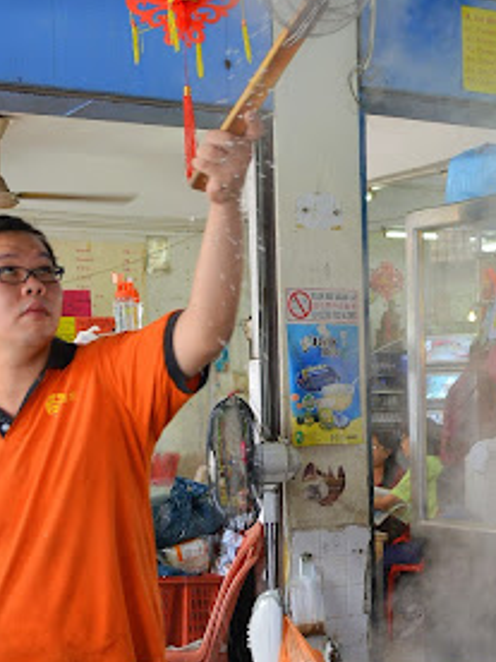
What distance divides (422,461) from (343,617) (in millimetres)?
1509

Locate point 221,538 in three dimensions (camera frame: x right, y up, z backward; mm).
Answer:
(-120, -956, -5400)

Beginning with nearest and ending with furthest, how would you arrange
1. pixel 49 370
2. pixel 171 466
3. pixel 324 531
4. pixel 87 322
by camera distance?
pixel 49 370, pixel 324 531, pixel 171 466, pixel 87 322

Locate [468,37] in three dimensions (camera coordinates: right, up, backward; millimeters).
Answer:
(958, 1271, -5117)

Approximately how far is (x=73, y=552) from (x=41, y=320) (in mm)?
436

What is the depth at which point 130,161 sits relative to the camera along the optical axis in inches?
438

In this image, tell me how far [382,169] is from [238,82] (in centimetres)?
573

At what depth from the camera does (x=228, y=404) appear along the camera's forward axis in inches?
172

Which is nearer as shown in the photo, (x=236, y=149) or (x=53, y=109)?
(x=236, y=149)

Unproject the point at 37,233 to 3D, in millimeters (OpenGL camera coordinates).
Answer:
(-403, 185, -2298)

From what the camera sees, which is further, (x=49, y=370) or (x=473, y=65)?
(x=473, y=65)

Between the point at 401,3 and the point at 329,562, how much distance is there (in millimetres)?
2325

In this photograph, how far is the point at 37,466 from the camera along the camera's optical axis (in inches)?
87.7

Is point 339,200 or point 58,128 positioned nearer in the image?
point 339,200

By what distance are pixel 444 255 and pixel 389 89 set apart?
1371 mm

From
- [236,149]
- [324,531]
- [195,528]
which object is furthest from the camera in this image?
[195,528]

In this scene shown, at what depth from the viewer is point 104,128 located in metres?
9.71

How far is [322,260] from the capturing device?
457 centimetres

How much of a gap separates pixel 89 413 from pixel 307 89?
8.65ft

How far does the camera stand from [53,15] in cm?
431

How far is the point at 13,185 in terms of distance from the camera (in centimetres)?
1100

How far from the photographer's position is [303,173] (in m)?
4.56

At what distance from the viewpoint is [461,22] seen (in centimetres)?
510
